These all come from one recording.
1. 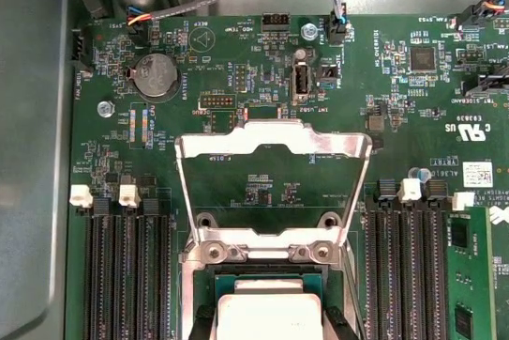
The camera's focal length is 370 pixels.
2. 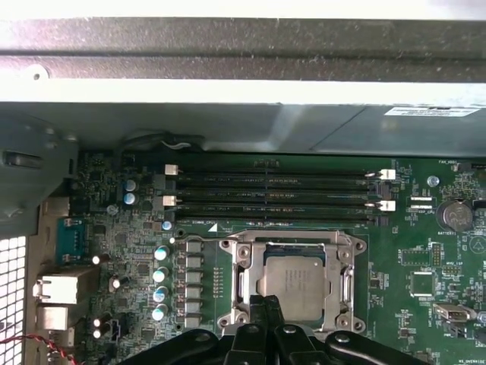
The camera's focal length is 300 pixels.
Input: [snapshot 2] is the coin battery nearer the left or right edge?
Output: right
